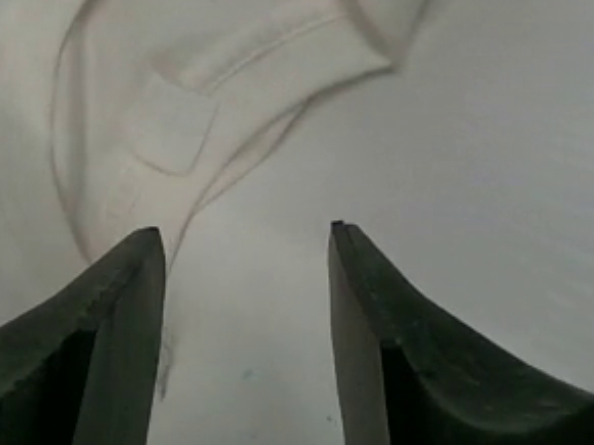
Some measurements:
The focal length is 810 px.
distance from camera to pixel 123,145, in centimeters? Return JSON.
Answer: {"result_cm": 26.1}
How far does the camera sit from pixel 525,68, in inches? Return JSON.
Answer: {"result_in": 8.8}
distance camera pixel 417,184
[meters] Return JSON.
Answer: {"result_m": 0.235}
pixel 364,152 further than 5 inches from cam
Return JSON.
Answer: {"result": true}
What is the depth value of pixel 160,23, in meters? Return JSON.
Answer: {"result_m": 0.252}
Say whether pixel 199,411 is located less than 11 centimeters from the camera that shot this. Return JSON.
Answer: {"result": false}
